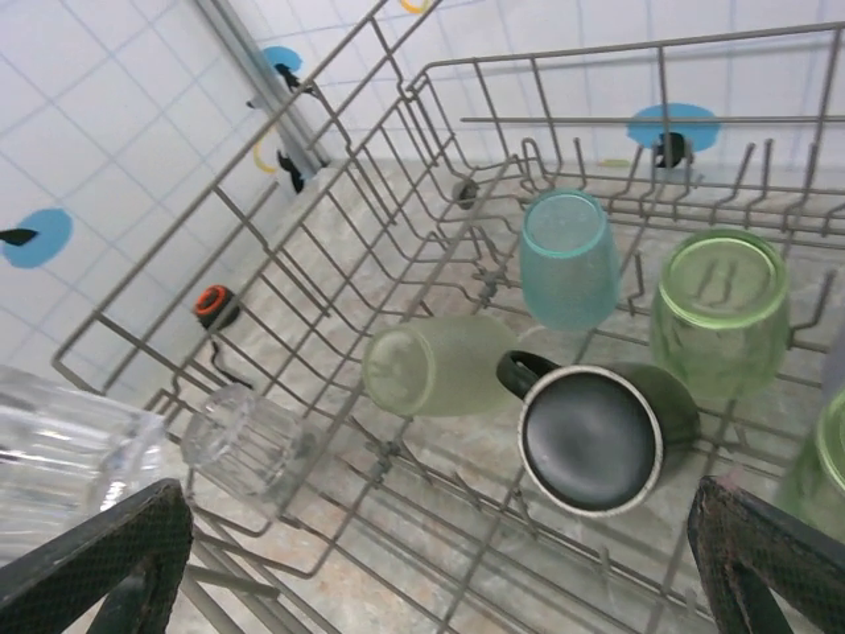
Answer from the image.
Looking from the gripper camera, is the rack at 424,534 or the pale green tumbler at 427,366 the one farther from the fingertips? rack
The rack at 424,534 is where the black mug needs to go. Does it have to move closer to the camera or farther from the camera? farther
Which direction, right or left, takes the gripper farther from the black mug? left
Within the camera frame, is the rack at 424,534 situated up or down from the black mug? down
